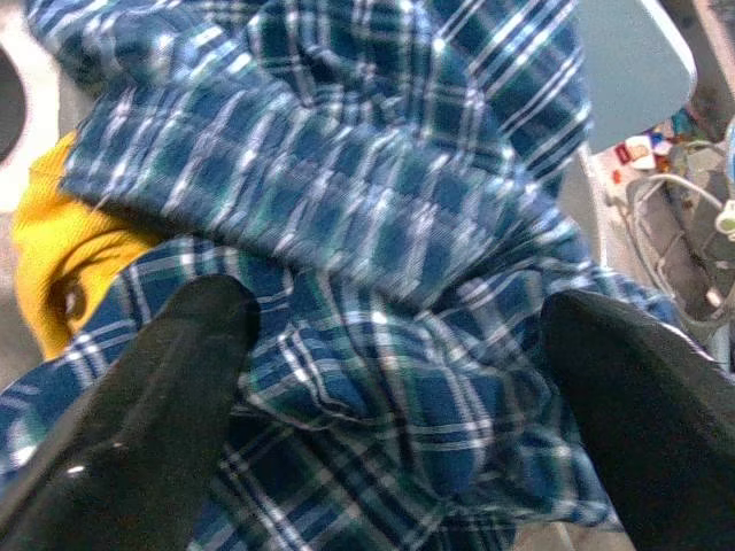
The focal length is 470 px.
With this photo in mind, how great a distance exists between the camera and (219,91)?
11.1 cm

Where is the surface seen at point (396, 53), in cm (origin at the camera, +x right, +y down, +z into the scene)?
(0.7, -6.3, 13.3)

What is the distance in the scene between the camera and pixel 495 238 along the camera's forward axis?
0.111 metres

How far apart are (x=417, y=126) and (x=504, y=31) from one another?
0.044m

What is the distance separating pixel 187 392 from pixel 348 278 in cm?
4.2

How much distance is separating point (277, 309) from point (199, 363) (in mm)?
30

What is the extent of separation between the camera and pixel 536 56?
0.146 meters

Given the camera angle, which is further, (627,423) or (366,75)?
(366,75)

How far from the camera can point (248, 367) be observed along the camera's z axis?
0.307 ft

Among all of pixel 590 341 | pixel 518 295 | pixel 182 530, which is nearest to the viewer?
pixel 182 530

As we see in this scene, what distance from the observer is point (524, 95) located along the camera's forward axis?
0.148 metres

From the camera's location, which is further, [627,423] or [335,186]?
[335,186]

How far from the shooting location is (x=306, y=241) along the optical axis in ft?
0.330

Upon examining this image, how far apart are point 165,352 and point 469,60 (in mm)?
121

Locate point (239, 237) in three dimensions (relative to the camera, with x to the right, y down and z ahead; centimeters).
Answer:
(-3.0, -0.9, 10.5)

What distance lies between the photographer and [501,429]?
9.9cm

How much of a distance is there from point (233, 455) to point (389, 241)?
59 millimetres

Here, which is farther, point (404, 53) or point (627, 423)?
point (404, 53)

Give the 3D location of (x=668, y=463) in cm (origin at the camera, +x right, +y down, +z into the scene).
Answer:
(4.1, 2.6, 6.5)

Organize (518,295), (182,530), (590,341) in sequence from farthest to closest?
(518,295) > (590,341) > (182,530)

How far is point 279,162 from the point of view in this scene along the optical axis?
0.108m

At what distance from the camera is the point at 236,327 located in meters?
0.082

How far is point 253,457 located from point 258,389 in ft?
0.059
